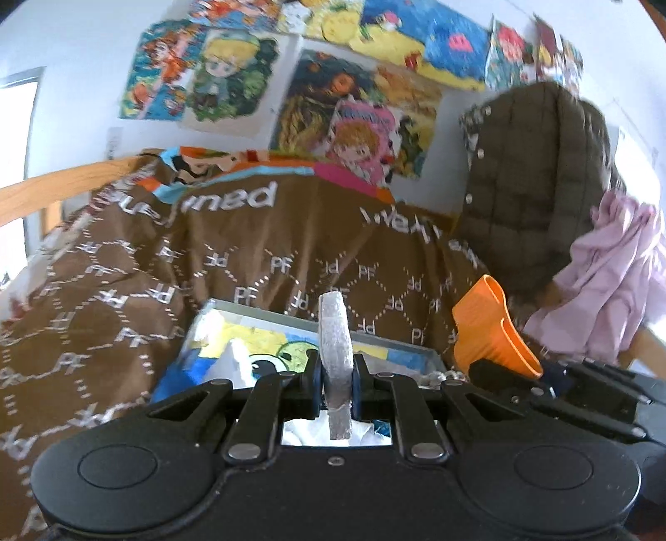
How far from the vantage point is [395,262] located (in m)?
0.581

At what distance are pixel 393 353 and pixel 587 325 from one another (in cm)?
39.5

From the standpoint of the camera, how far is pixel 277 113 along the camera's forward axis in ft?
2.836

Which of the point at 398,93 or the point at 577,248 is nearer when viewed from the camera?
the point at 577,248

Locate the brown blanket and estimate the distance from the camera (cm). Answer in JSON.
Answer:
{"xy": [125, 299], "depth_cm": 30.6}

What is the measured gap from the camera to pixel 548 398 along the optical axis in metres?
0.123

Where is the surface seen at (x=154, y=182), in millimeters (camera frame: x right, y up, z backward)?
(-433, 247, -615)

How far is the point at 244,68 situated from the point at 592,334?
1.160 metres

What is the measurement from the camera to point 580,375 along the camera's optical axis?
0.145m

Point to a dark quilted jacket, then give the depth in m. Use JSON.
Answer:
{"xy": [537, 174], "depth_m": 0.653}

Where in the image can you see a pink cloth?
(612, 274)

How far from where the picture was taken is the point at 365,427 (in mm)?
262

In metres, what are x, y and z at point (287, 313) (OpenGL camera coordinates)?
(-0.072, -0.038, -0.444)

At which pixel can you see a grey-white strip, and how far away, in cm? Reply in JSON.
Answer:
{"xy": [335, 333], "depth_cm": 12.7}

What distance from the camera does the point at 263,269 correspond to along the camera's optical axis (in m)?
0.465

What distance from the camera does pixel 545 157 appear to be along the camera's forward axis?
62.9cm

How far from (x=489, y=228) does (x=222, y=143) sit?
0.839 metres

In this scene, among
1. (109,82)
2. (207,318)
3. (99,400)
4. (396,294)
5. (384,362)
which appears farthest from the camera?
(109,82)

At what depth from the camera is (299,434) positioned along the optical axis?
22.2cm

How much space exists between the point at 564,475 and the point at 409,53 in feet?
3.859

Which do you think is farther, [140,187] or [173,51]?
[173,51]
